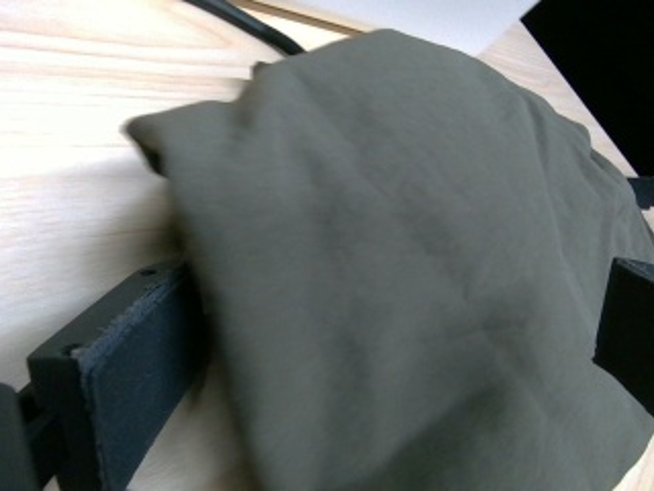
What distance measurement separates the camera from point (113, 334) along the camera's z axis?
0.204ft

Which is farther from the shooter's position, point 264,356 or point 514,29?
point 514,29

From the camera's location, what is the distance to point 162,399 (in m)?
0.075

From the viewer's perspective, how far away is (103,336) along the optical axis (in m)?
0.061

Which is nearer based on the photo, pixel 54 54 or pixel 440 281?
pixel 440 281

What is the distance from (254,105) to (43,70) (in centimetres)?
6.5

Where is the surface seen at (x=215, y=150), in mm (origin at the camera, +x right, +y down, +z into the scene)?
(-22, -19, 90)

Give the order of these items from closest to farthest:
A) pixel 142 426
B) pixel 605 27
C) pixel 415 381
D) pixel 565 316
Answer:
pixel 142 426 < pixel 415 381 < pixel 565 316 < pixel 605 27

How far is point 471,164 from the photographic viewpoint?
4.91 inches

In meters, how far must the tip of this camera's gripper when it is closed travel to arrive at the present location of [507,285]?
0.029

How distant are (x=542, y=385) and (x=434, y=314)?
0.039 meters

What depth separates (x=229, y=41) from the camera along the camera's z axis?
6.86 inches

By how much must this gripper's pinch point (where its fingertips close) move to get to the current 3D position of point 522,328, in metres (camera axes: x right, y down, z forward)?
(0.033, 0.014, 0.000)

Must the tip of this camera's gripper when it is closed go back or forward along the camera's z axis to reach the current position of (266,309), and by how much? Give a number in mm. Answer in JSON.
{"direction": "back", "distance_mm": 29}

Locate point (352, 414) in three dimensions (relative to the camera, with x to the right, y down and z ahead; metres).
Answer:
(0.005, 0.032, 0.083)

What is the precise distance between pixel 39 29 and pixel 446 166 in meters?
0.120

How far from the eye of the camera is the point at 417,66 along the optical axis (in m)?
0.137

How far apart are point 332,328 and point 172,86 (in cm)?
10.1

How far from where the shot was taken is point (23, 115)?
4.49 inches

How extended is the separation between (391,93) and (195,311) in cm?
8.1

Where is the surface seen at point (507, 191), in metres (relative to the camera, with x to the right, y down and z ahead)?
(0.053, -0.016, 0.126)

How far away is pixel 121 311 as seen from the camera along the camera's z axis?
0.218 ft

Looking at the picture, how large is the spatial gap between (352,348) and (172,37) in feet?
0.426

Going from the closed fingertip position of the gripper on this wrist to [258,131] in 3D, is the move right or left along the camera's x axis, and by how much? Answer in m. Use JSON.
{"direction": "left", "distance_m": 0.033}

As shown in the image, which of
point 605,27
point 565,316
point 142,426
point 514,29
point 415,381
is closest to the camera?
point 142,426

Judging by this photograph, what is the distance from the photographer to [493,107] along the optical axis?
0.149 meters
